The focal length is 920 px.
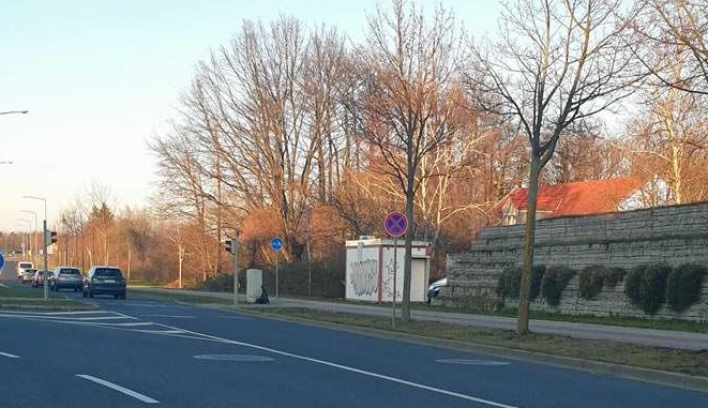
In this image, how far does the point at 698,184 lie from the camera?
34413 mm

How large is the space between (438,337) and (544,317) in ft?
28.9

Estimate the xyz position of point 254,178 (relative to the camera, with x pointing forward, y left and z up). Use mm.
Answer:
(52801, 5687, 1468)

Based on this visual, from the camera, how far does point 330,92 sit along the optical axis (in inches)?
1957

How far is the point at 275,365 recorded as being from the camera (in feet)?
44.7

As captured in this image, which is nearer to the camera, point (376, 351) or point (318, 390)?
point (318, 390)

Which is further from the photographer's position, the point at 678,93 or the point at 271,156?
the point at 271,156

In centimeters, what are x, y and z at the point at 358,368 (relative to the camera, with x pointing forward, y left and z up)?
(1367, -6, -244)

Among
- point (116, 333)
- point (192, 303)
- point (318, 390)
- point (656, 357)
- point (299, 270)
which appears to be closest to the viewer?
point (318, 390)

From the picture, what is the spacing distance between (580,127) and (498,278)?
14.5 meters

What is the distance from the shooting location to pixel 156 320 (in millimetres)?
24955

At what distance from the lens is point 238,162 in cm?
5210

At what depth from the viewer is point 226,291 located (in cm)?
5516

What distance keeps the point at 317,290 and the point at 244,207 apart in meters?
8.41

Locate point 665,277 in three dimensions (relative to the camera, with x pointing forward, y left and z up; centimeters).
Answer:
(2441, -828, -196)

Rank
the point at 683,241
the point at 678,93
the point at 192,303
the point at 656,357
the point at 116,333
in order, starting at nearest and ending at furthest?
the point at 656,357
the point at 116,333
the point at 683,241
the point at 678,93
the point at 192,303

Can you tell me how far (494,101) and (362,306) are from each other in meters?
15.7

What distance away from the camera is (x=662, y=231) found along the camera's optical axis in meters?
25.7

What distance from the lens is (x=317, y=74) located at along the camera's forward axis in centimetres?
5070

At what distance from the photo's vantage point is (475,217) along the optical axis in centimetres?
4858

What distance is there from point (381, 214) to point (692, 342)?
92.2ft

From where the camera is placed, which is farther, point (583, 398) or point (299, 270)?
point (299, 270)

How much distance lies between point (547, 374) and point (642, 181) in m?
28.3
